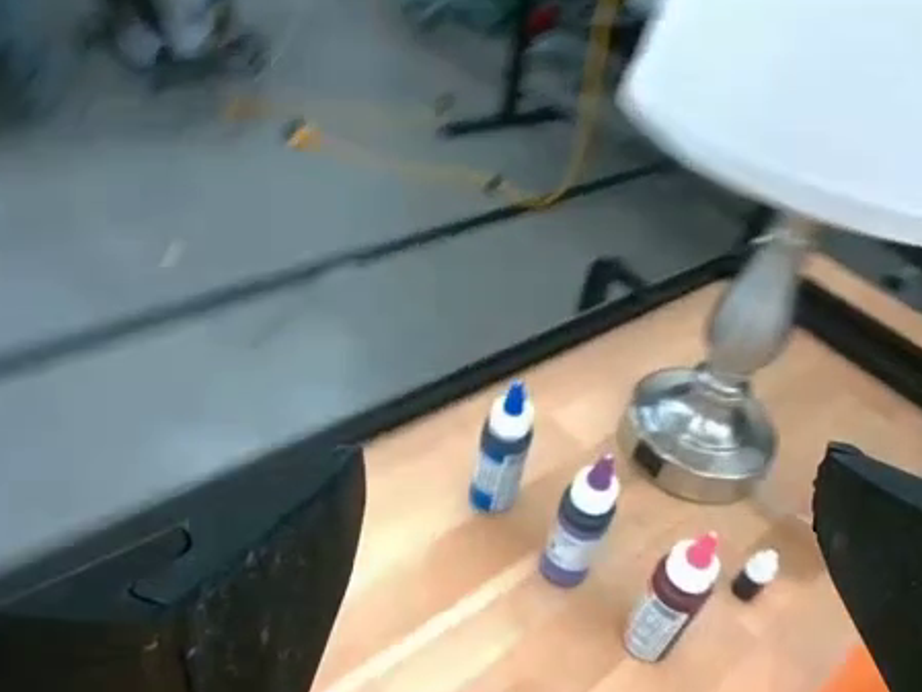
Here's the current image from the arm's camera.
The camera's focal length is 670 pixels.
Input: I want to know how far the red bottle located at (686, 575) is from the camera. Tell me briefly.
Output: In this image, the depth of the red bottle located at (686, 575) is roughly 0.368 meters.
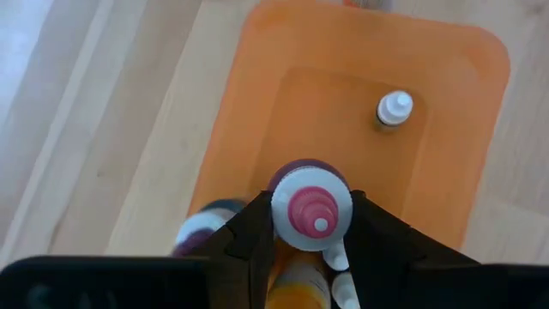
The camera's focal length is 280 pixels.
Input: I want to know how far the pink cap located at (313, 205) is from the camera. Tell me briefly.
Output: In this image, the depth of the pink cap located at (313, 205) is roughly 0.087 meters.
